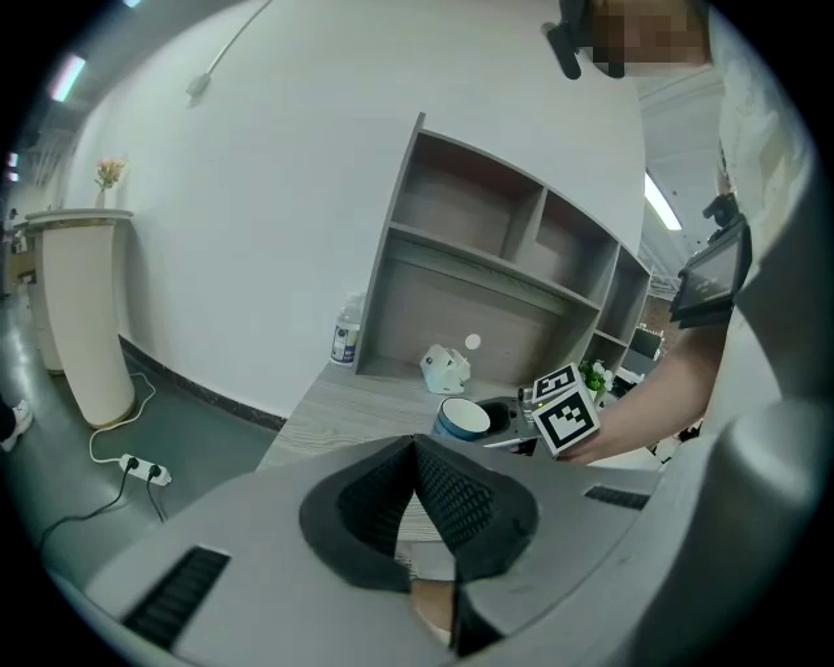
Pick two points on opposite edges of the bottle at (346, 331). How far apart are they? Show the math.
Physical span ≈ 16.9 cm
Edge pixels: (341, 365), (352, 295)
Span in pixels = √((352 - 341)² + (365 - 295)²) = 71 px
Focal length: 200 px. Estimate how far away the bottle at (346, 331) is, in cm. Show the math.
Depth = focal length · physical span / span in pixels = 200 · 16.9 / 71 = 47.6 cm
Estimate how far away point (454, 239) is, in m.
0.50
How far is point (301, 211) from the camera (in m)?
0.46
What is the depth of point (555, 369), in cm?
59.0
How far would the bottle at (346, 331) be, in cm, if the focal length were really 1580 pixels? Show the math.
Depth = focal length · physical span / span in pixels = 1580 · 16.9 / 71 = 376.1 cm
